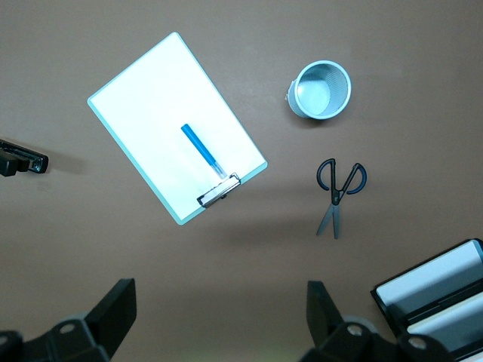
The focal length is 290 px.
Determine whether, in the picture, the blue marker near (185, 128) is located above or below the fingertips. above
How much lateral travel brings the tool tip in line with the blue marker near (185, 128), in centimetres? 9.6 cm to the left
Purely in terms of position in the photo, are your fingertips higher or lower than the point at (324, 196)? lower
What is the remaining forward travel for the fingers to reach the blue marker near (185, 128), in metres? 0.409 m
